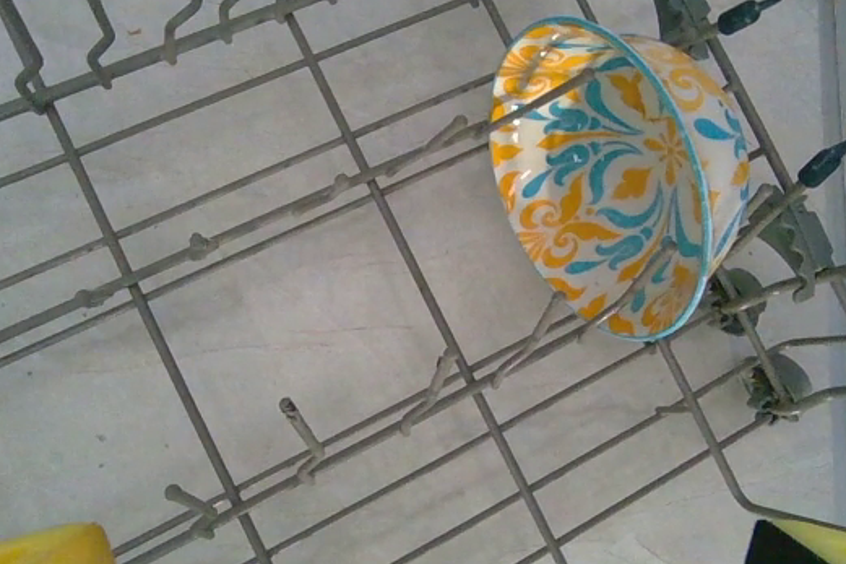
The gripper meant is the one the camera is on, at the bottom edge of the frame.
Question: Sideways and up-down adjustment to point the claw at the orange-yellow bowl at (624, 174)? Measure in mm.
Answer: 85 mm to the right and 6 mm up

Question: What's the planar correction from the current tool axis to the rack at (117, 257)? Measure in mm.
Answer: 133 mm to the left and 26 mm down

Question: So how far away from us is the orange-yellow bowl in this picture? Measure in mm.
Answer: approximately 274 mm

